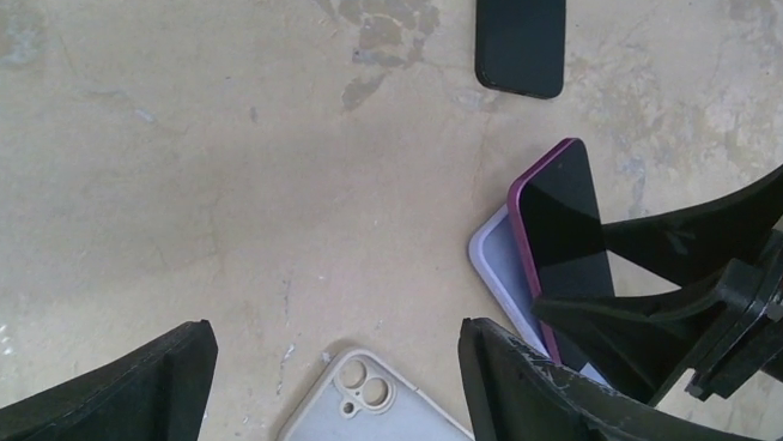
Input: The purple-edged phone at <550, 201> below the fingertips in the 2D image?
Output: no
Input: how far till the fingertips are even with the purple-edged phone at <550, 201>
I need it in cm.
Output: 13.1
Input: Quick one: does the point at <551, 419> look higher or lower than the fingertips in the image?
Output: lower
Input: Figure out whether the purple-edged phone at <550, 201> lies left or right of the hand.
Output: right
